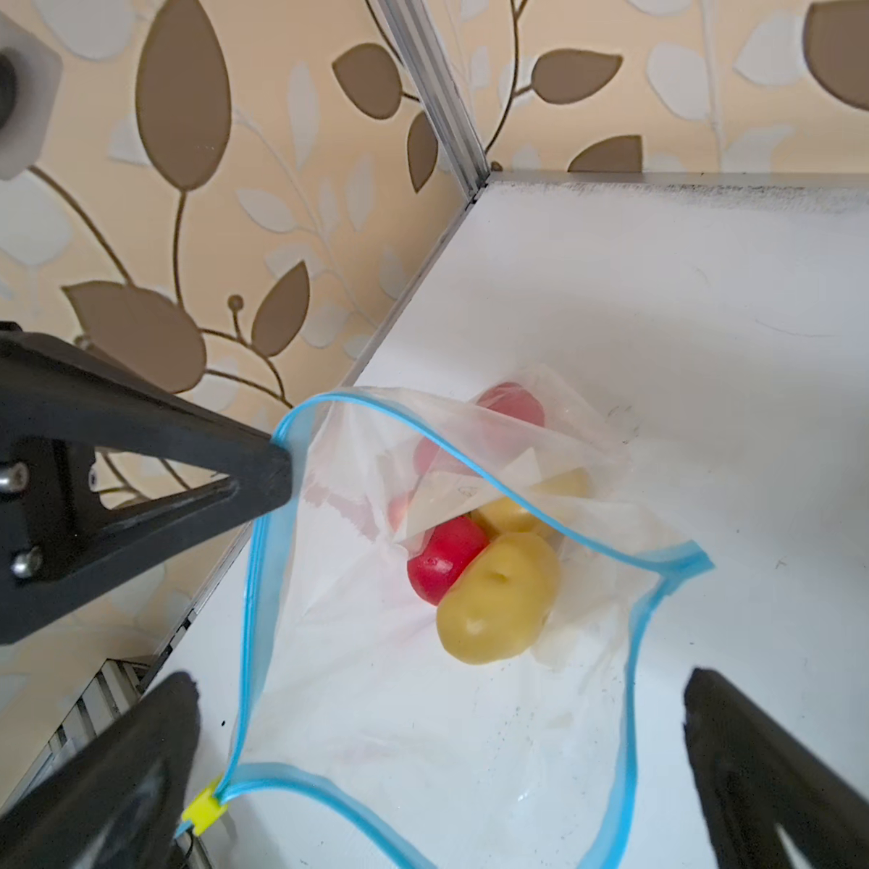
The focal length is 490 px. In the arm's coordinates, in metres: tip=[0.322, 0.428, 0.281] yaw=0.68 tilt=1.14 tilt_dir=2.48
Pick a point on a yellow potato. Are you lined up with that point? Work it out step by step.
Yellow potato: at (500, 599)
Going straight down, the gripper lands at: (631, 765)
Offset right in the picture: about -0.042 m
Offset up in the picture: about 0.070 m
Picture right, in the arm's axes = (cos(yaw), sin(yaw)) = (cos(0.68), sin(0.68)) = (0.778, 0.629)
Picture up, in the arm's axes = (-sin(yaw), cos(yaw)) = (-0.629, 0.778)
Move = offset right * picture right + offset up * picture up = -0.042 * (0.778, 0.629) + 0.070 * (-0.629, 0.778) = (-0.077, 0.028) m
Target = tip + move = (0.322, 0.428) + (-0.077, 0.028) = (0.245, 0.456) m
Distance to move = sqrt((-0.077)^2 + 0.028^2) = 0.082 m
Lined up (within 0.02 m)? 0.082 >= 0.02, so no
